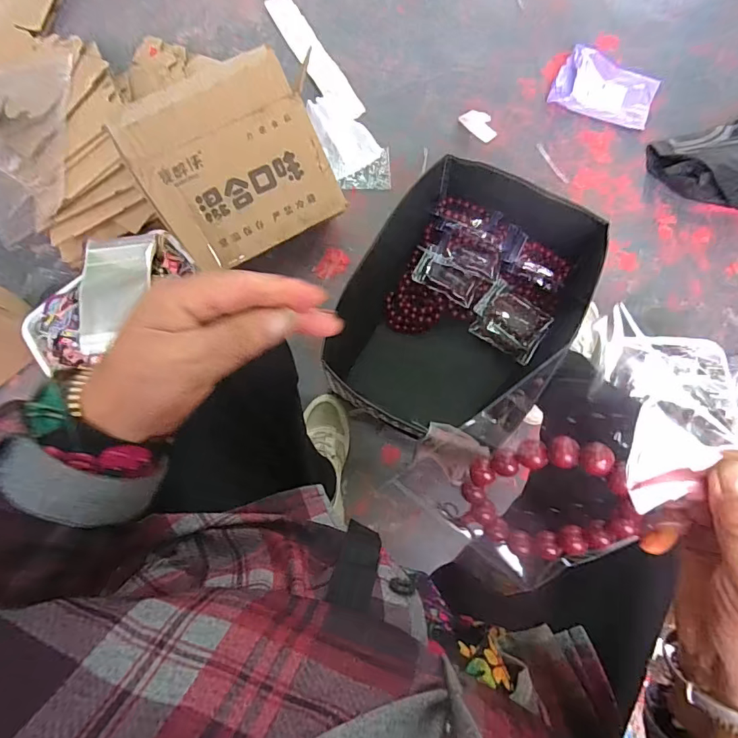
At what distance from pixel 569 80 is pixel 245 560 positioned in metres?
1.117

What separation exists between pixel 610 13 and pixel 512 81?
0.322 metres

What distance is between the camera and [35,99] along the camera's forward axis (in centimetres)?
84.7

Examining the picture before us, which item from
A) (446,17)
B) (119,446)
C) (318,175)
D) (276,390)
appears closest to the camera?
(119,446)

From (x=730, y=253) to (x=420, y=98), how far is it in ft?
2.292

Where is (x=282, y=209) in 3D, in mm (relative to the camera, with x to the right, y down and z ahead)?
(-141, -261, 751)

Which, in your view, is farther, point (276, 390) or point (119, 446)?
point (276, 390)

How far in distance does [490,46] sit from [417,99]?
243mm

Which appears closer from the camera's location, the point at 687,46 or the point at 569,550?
the point at 569,550

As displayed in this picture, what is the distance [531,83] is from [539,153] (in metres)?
0.206

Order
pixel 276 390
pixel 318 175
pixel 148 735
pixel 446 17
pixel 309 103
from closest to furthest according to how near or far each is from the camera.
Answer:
1. pixel 148 735
2. pixel 276 390
3. pixel 318 175
4. pixel 309 103
5. pixel 446 17

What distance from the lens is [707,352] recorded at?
74.9cm

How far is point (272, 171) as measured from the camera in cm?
73.5

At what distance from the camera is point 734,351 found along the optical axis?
0.844m

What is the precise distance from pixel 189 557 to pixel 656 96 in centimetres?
121.3

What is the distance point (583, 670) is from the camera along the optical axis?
334mm

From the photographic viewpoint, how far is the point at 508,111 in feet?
3.235

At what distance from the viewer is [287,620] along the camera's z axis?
235 millimetres

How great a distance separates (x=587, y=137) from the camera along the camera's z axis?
969mm

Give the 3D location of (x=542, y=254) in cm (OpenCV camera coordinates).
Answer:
(30.5, -20.1, 80.6)

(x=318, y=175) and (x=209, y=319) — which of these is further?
(x=318, y=175)

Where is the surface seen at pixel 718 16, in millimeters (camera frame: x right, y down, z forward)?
(810, -816, 1064)

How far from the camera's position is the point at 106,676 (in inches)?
7.38
